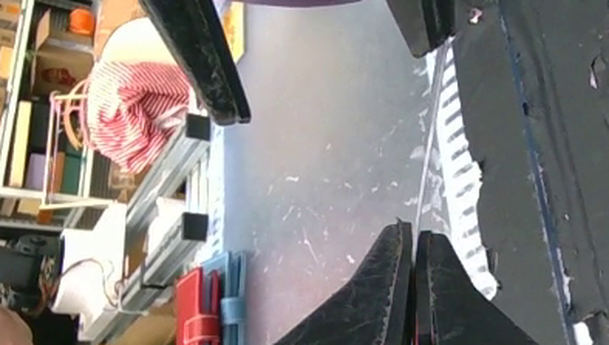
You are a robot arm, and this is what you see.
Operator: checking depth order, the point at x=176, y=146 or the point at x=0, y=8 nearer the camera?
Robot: The point at x=176, y=146.
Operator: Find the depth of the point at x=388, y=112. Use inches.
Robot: 16.7 in.
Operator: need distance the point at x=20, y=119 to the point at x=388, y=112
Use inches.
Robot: 139.1 in.
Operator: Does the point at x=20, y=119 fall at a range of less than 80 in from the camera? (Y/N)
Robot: N.
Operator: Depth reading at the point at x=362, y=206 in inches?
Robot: 17.2 in.
